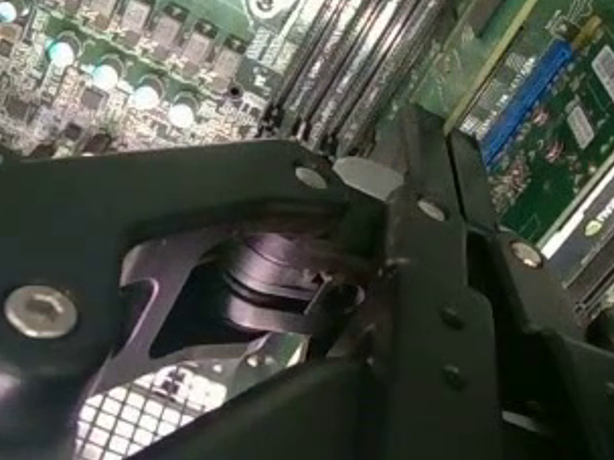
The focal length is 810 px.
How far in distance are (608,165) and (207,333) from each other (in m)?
0.120

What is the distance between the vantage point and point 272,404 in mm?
82

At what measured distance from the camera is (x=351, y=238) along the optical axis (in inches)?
4.97

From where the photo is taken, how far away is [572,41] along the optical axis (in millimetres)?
239

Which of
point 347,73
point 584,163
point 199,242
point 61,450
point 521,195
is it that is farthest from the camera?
point 347,73

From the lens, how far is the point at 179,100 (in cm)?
26.3

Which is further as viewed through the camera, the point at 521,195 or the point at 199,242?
the point at 521,195

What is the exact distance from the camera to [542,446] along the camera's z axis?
0.093m

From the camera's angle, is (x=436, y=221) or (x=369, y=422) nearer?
(x=369, y=422)

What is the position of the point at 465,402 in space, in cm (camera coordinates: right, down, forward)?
(1.6, 1.8, 8.3)

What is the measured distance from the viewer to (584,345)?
104 mm

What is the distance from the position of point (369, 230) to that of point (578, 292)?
0.181 metres

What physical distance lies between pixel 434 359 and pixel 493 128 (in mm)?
186

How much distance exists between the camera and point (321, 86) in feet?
0.851

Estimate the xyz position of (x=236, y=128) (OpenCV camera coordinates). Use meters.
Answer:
(-0.023, -0.034, 0.273)

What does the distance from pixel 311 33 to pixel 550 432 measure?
18.0cm

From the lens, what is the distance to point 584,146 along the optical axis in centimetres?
20.0

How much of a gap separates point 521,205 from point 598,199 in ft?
0.096

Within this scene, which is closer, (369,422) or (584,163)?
(369,422)

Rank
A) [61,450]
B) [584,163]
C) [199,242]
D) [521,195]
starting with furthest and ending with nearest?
[521,195] → [584,163] → [199,242] → [61,450]

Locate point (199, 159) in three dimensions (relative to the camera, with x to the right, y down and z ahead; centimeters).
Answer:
(-1.4, -1.0, 11.0)

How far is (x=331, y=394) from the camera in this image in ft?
0.281
